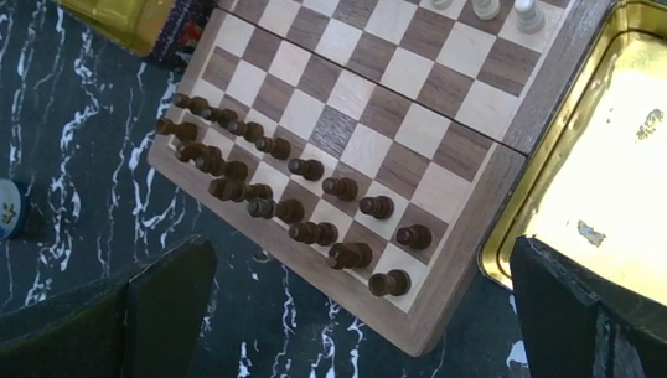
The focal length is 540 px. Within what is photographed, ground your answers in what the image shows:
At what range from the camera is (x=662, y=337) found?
0.237 feet

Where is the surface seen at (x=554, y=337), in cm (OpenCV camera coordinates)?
(4.6, 3.1, 10.9)

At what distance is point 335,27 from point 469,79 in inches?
4.39

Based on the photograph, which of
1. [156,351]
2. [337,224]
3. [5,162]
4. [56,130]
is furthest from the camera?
[5,162]

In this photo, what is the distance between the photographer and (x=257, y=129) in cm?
41.0

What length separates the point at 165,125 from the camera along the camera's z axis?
42.2 cm

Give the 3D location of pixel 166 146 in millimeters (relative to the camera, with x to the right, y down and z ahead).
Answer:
(-137, -35, 463)

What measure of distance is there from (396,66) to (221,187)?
0.463ft

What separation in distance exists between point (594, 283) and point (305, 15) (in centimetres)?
34.3

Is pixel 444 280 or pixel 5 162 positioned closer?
pixel 444 280

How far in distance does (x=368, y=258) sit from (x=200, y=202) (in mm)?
184

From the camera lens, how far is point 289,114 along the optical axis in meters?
0.401

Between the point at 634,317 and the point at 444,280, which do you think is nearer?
the point at 634,317

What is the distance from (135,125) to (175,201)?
0.302ft

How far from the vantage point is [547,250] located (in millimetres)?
124

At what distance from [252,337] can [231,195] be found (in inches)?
4.99

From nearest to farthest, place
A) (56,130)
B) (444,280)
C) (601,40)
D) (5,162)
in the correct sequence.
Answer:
1. (601,40)
2. (444,280)
3. (56,130)
4. (5,162)

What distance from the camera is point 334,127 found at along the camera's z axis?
0.379 m

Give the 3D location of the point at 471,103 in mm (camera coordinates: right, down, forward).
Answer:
(87, -54, 329)

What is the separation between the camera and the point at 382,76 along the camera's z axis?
36.4 centimetres

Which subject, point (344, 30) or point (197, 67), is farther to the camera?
point (197, 67)

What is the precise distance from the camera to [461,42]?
1.106ft

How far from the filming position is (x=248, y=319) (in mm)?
431
